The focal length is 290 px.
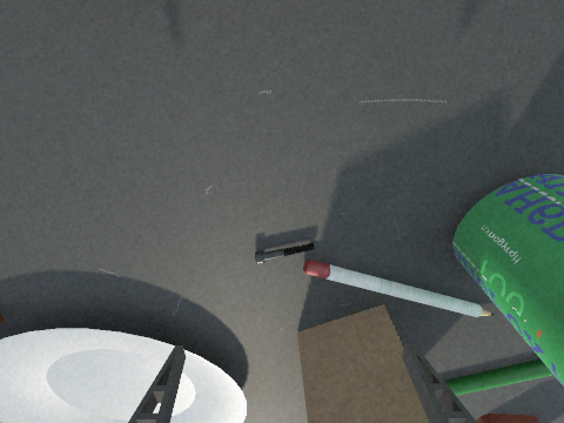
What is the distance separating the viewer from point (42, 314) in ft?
0.623

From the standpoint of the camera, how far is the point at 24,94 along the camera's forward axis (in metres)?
0.115

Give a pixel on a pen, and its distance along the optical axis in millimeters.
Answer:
(393, 288), 183 millimeters

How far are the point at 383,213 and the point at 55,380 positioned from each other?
290 millimetres

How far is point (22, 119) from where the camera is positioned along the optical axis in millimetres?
120

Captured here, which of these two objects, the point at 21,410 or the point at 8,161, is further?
the point at 21,410

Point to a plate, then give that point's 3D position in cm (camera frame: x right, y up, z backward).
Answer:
[93,380], at (-15.9, -14.1, -23.2)

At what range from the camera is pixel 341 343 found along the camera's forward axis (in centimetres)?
19.4

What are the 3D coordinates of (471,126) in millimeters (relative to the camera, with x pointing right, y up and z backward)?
(86, 39, -137)

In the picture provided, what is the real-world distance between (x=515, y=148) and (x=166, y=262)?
194 millimetres

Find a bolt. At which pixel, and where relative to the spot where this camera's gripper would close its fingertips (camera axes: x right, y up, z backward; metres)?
(281, 253), offset (-0.005, 0.036, -0.040)

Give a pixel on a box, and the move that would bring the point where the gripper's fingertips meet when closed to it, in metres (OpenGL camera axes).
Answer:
[357,371], offset (0.040, -0.037, -0.052)

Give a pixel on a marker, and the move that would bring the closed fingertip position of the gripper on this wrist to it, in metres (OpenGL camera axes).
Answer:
(498,377), offset (0.174, -0.078, -0.126)

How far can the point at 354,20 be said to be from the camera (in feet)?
0.363

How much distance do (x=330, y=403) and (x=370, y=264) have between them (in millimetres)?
84

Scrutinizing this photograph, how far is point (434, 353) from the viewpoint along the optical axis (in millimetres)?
241

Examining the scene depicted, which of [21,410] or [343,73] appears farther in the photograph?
[21,410]

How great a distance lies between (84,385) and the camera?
9.29 inches

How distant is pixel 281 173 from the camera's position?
0.143 meters

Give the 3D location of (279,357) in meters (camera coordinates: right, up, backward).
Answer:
(-0.003, -0.119, -0.234)

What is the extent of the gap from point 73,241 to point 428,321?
0.242 m
